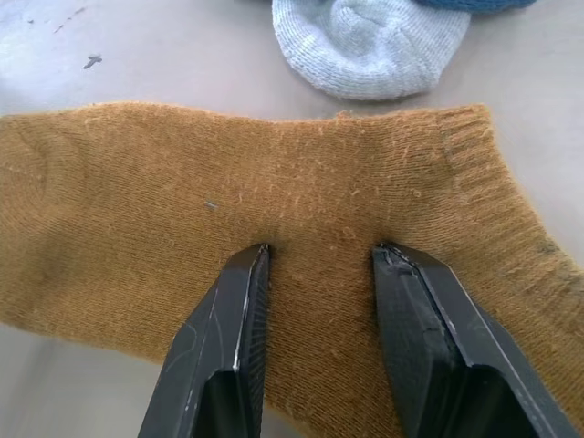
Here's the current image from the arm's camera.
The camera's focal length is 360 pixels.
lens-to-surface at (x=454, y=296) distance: 6.7 centimeters
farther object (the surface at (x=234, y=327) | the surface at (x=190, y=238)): the surface at (x=190, y=238)
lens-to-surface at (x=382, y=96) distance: 12.4 centimeters
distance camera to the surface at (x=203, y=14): 16.6 centimeters
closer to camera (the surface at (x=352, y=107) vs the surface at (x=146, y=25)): the surface at (x=352, y=107)
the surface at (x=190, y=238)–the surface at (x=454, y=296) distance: 6.8 centimeters
